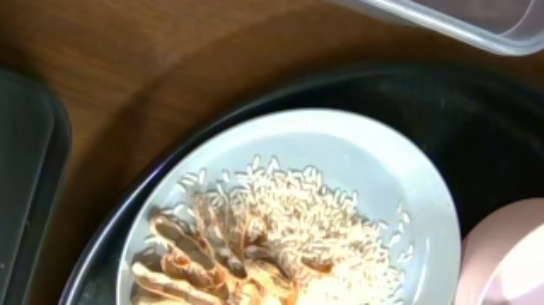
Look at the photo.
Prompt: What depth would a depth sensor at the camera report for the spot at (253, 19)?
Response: Its depth is about 274mm.

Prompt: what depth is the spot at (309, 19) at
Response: The camera is 282mm from the spot at (309, 19).

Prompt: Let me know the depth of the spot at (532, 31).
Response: Estimated at 206mm.

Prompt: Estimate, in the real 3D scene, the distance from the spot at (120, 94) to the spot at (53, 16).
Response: roughly 46mm

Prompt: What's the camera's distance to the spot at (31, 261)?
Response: About 260mm from the camera.

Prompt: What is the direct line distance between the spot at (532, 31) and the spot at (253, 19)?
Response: Just about 122mm.

